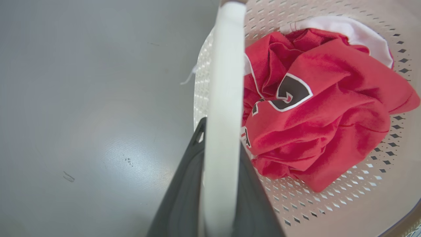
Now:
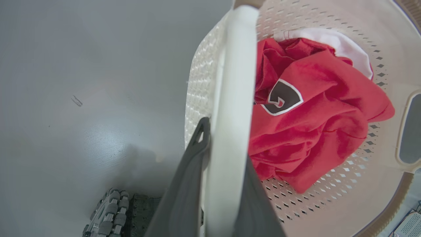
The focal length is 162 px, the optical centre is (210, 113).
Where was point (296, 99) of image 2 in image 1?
moved
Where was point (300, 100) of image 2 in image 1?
moved
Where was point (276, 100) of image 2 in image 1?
moved
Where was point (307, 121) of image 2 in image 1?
moved
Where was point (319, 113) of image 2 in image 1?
moved
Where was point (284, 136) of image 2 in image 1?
moved
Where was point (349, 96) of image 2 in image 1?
moved
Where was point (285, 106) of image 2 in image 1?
moved
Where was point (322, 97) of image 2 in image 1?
moved
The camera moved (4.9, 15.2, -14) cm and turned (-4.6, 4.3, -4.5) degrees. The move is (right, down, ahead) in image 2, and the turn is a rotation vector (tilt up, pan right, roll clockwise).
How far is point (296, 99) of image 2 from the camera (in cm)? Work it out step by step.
Match in image 1: it moved, so can't triangulate
Depth ≈ 16.5 cm
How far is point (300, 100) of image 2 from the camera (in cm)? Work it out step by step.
Match in image 1: it moved, so can't triangulate
Depth ≈ 16.4 cm
